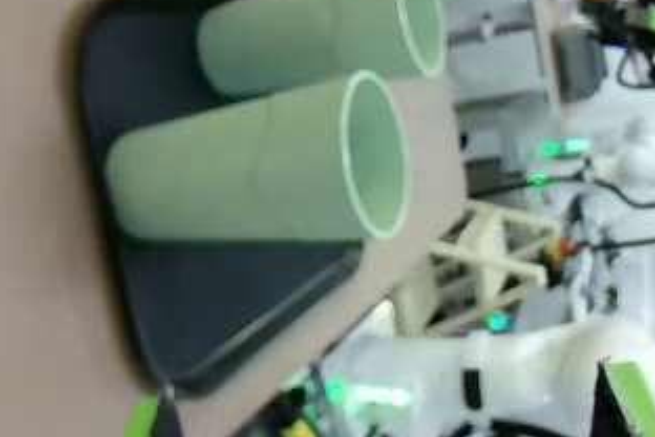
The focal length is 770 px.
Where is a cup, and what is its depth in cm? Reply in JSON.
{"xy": [305, 164], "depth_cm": 36.4}
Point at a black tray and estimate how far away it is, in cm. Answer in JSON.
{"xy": [206, 303], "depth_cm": 50.5}
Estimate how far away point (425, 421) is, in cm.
95.1
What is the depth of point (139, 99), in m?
0.471
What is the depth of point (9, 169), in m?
0.372
